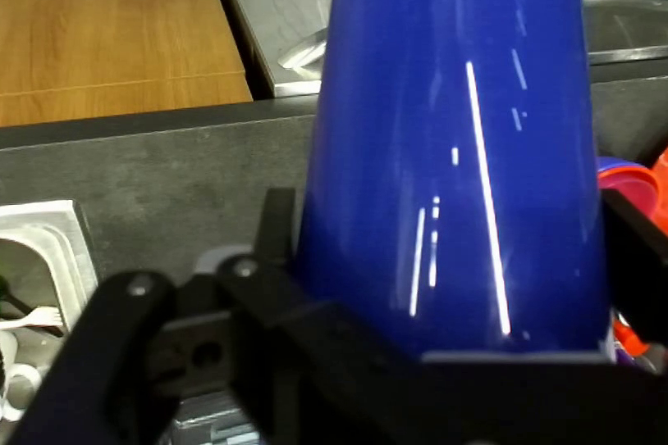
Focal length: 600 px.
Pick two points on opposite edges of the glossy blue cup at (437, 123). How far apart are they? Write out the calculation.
Actual size ≈ 6.5 cm
Opposite edges: (315, 121), (591, 126)
Size in pixels = sqrt((591 - 315)^2 + (126 - 121)^2) = 276 px
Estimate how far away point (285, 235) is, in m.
0.133
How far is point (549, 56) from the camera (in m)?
0.135
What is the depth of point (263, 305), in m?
0.106
